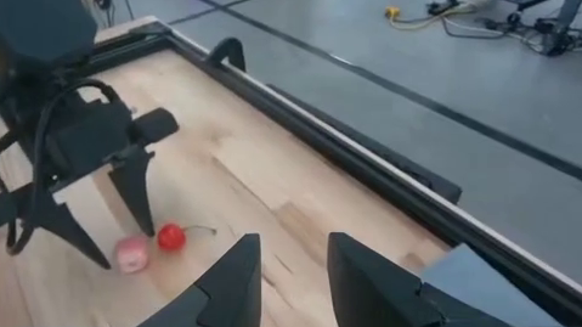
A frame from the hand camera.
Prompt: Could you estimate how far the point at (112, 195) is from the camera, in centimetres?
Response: Close to 41.4 centimetres.

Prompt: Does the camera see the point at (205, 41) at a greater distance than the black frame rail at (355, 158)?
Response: Yep

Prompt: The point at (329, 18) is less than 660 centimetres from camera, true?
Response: Yep

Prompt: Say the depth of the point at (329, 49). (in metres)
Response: 2.647 metres from the camera.

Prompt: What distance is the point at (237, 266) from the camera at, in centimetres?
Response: I'd estimate 8.1 centimetres.

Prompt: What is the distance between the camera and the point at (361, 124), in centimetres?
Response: Somewhere near 199.4 centimetres.

